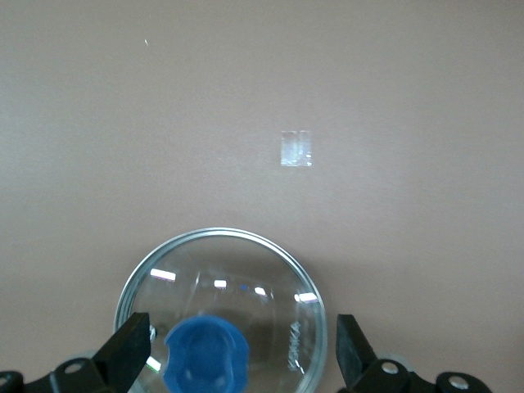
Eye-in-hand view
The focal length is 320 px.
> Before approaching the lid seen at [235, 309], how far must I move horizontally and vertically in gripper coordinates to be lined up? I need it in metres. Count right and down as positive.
(-0.014, 0.035)
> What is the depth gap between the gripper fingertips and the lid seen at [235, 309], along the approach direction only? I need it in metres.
0.093
